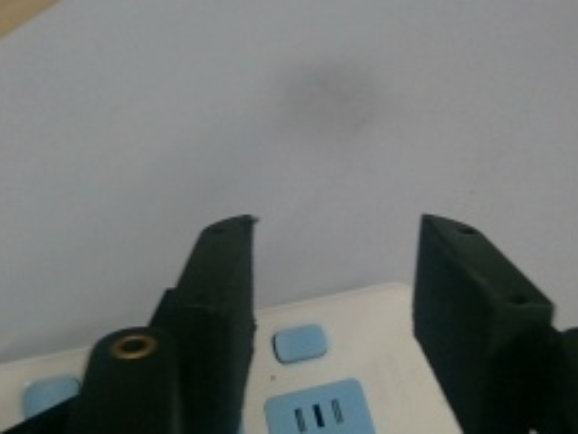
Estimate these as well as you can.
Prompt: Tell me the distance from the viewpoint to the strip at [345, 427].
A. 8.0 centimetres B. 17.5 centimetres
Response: B

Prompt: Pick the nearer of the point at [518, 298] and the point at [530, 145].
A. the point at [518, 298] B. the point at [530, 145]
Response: A

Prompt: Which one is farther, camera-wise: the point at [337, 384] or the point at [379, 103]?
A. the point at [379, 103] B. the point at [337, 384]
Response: A

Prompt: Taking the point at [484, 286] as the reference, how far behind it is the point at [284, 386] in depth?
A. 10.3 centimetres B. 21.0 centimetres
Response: A

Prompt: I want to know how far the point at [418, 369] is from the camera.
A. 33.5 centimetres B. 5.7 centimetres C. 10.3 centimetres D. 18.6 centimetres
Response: D

